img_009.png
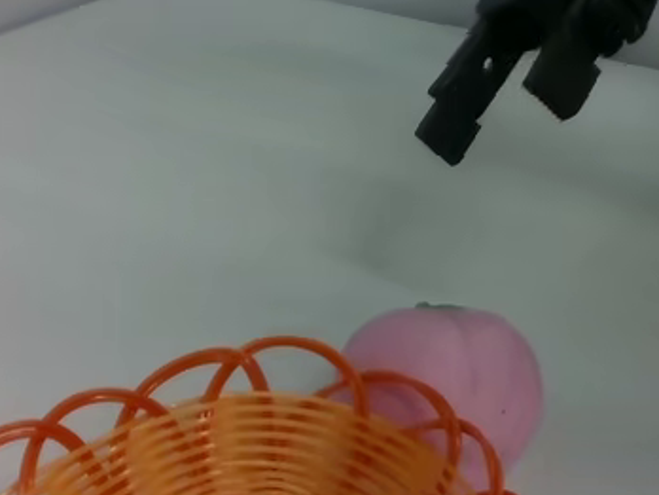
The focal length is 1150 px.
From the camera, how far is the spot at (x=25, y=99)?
63.1 centimeters

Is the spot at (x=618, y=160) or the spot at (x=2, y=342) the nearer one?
the spot at (x=2, y=342)

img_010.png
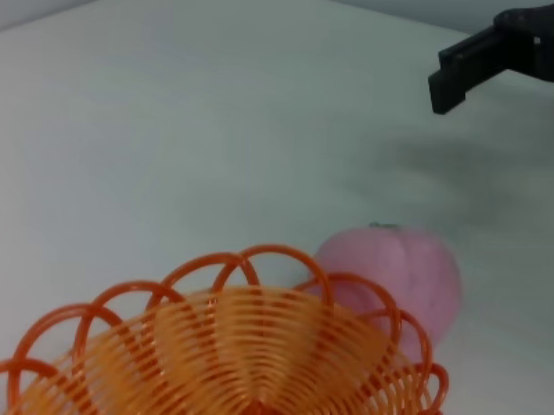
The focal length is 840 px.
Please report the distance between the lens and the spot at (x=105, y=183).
47.4 centimeters

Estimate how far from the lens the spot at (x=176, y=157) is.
51.5 centimeters

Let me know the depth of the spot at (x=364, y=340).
30.2 centimeters

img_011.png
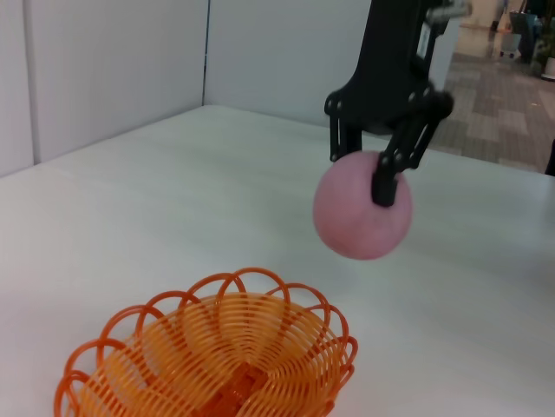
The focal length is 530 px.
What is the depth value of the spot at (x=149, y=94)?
74.6 centimeters

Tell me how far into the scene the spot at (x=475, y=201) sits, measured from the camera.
66.5 centimeters

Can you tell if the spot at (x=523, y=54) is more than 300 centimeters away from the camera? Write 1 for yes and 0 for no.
1

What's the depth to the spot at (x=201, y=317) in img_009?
44.9 centimeters

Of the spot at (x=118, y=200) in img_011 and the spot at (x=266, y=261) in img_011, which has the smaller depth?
the spot at (x=266, y=261) in img_011

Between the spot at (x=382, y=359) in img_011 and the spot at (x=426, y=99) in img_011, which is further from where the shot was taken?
the spot at (x=382, y=359) in img_011

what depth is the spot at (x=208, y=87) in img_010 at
61.9 centimeters

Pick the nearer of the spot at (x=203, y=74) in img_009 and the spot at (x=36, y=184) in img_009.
the spot at (x=36, y=184) in img_009

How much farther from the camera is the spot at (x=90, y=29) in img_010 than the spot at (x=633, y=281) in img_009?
16.5 centimeters

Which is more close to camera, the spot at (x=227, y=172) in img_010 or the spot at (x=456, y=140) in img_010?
the spot at (x=227, y=172) in img_010

